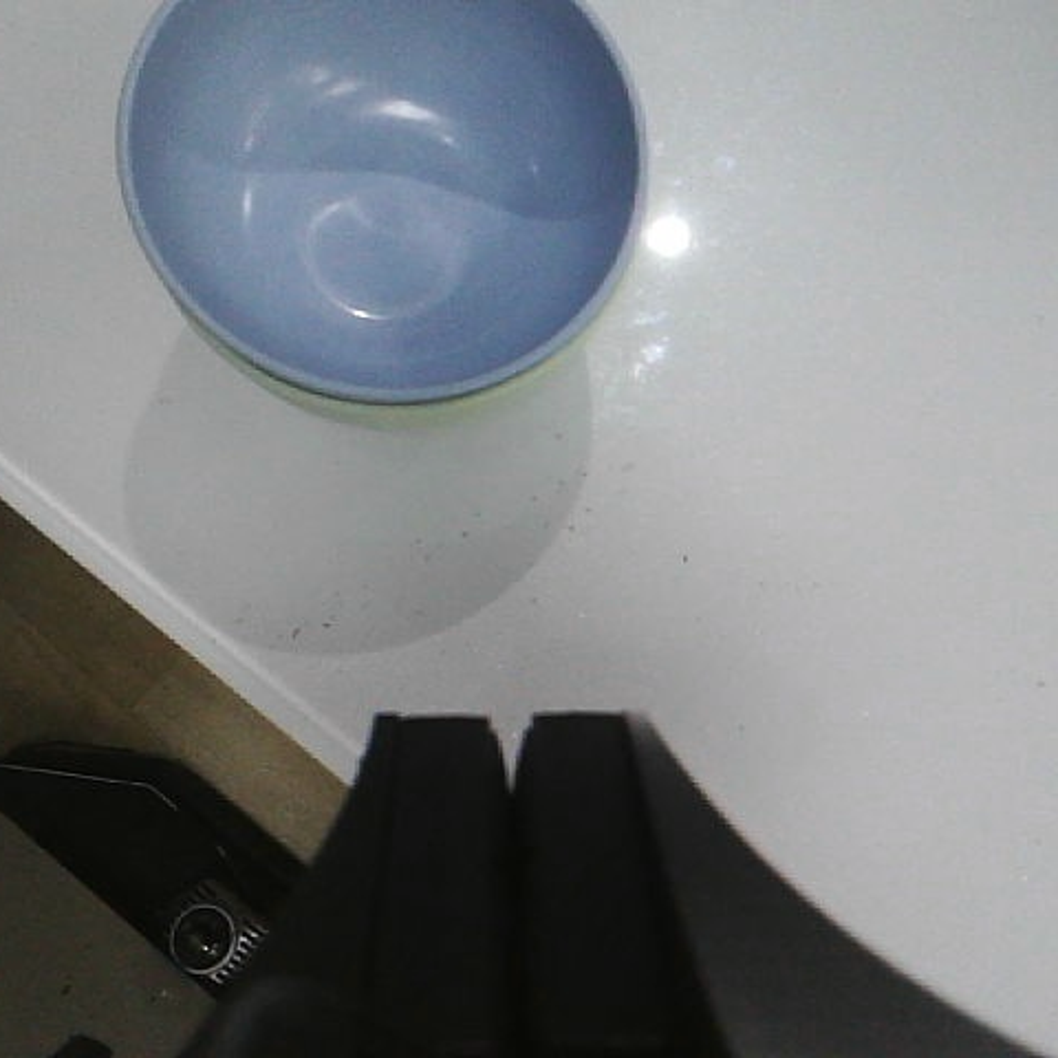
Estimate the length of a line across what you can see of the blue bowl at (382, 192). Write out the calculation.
Physical span ≈ 13.0 cm
Edges: (126, 201), (638, 201)
Span in the image = 638 - 126 = 512 px
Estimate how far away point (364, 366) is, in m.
0.32
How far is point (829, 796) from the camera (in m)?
0.30
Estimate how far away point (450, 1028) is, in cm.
7.0
